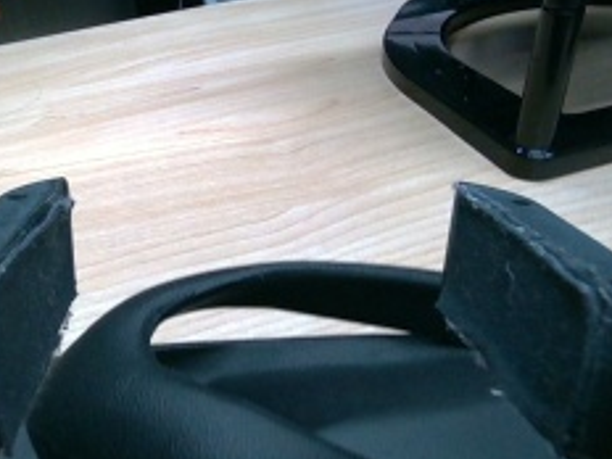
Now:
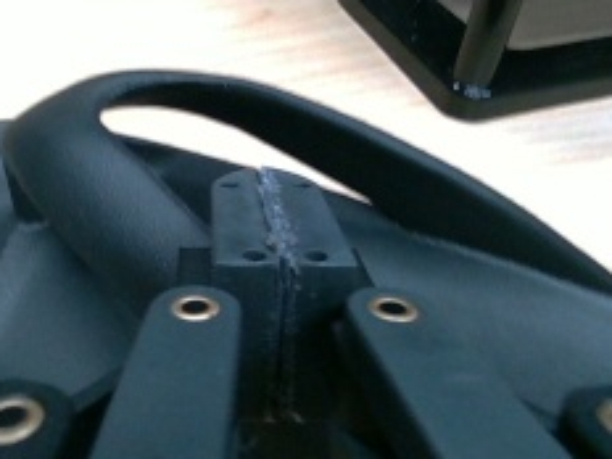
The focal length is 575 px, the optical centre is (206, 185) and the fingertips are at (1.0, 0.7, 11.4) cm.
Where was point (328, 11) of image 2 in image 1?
[388, 96]
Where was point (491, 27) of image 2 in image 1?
[547, 96]
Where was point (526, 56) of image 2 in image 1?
[581, 119]
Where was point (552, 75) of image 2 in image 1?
[609, 133]
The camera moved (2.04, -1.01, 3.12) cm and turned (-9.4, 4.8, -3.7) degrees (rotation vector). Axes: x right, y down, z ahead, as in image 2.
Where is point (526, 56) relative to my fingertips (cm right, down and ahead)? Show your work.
In image 1: (581, 119)
Lens distortion: small
Without the rotation = (581, 119) rotated by (9.4, -4.8, 3.7) degrees = (531, 49)
Disparity in y = 49 - 56 = -7 px, too small to triangulate
Depth by eye ≈ 25.3 cm
Right of the camera = (x - centre x) × depth / focal length = (526 - 206) × 25.3 / 575 = 14.1 cm
Down from the camera = (y - centre y) × depth / focal length = (56 - 185) × 25.3 / 575 = -5.7 cm
Offset = (right, down, depth) - fingertips = (14.1, -5.7, 25.3) - (1.0, 0.7, 11.4) = (13.1, -6.4, 13.9) cm
Between the fingers? no
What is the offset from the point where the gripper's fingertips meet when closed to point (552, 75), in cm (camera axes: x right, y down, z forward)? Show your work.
In image 1: (609, 133)
Lens distortion: small, but the shift is too small to rely on once the turn is undone
Depth by eye ≈ 24.6 cm
Right of the camera ≈ 15.0 cm
Down from the camera ≈ -4.8 cm
Offset = (right, down, depth) - fingertips = (15.0, -4.8, 24.6) - (1.0, 0.7, 11.4) = (14.0, -5.5, 13.2) cm
Between the fingers? no
